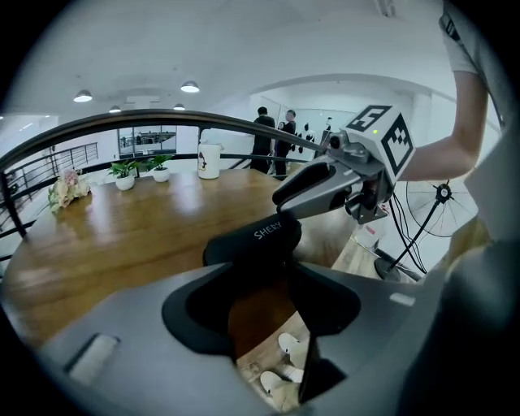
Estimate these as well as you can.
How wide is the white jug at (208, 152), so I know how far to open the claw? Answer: 7.4 centimetres
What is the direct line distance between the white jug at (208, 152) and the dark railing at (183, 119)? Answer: 28.3 centimetres
